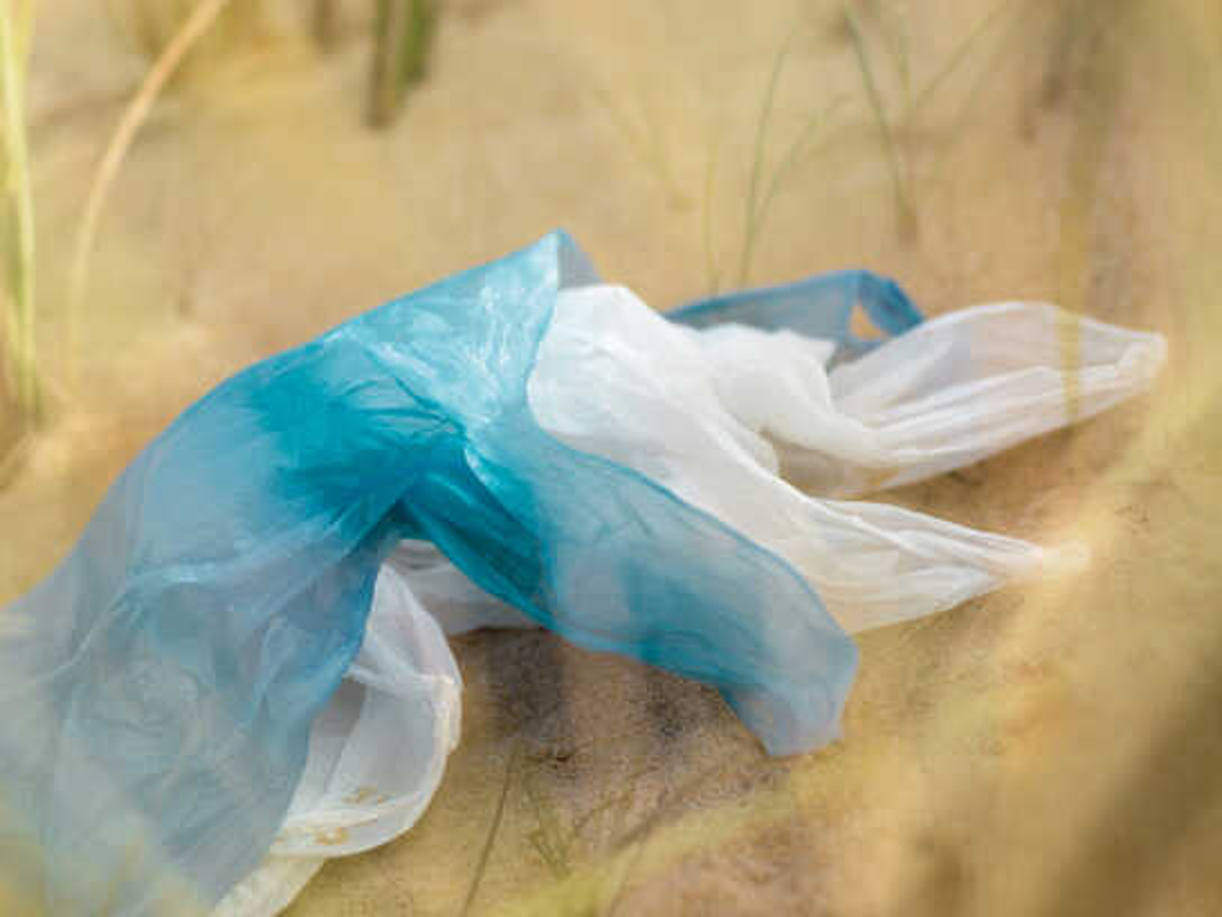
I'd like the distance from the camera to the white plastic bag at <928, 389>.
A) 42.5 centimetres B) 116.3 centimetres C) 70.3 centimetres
C)
